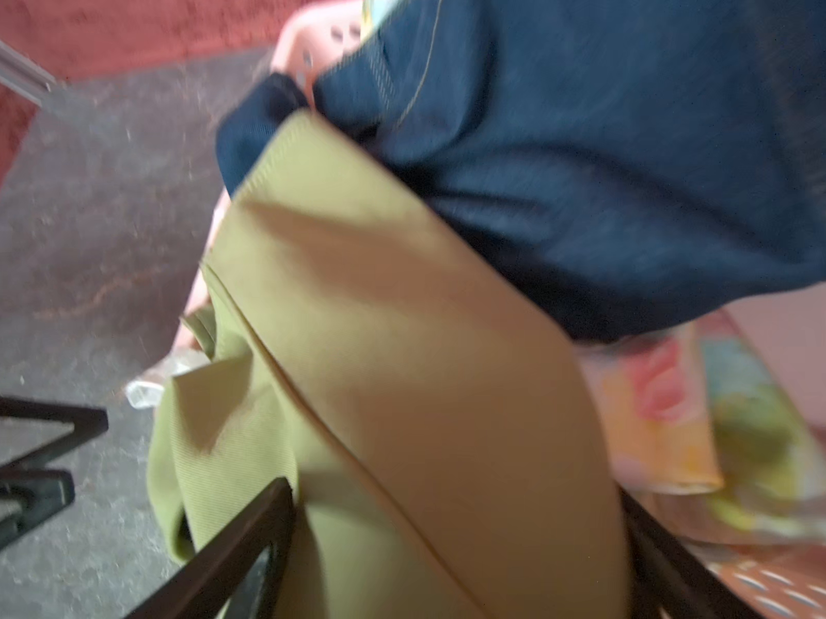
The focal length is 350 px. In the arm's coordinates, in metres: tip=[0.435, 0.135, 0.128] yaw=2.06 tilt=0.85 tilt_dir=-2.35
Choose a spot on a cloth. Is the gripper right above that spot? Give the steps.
Cloth: pixel (773, 190)
Going straight down, the gripper lands at: (501, 467)
Gap right in the image ≈ 0.100 m
Gap up in the image ≈ 0.080 m
Image right, in the arm's axes = (cos(yaw), sin(yaw)) = (cos(2.06), sin(2.06)) = (-0.470, 0.883)
Image up, in the arm's axes = (-sin(yaw), cos(yaw)) = (-0.883, -0.470)
Move = gap right × image right + gap up × image up = 0.100 × (-0.470, 0.883) + 0.080 × (-0.883, -0.470) = (-0.118, 0.051) m
New position = tip + move = (0.435, 0.135) + (-0.118, 0.051) = (0.317, 0.186) m
Distance to move = √((-0.118)² + 0.051²) = 0.129 m
Lined up (within 0.02 m)? 0.129 ≥ 0.02, so no
